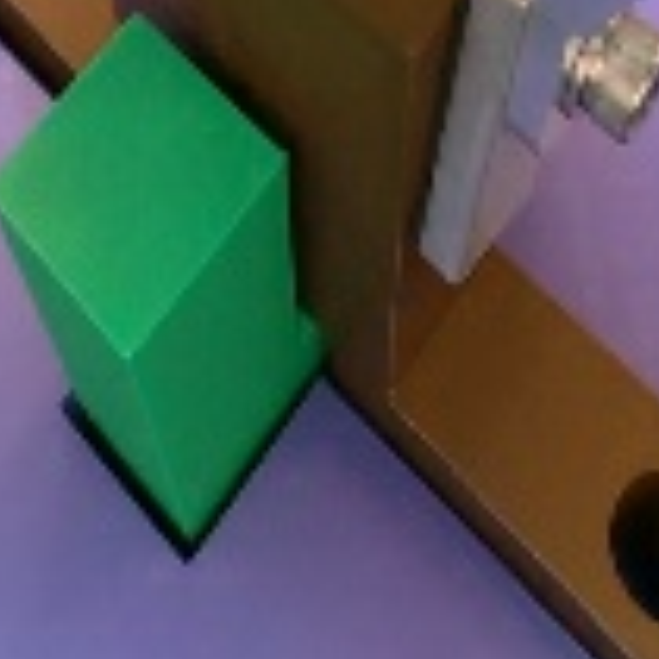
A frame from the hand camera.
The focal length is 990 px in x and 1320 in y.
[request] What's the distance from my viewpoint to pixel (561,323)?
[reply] Roughly 187 mm from the viewpoint.
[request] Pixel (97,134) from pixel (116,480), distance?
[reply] That's roughly 59 mm.
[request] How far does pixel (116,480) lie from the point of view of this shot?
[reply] That's 174 mm.
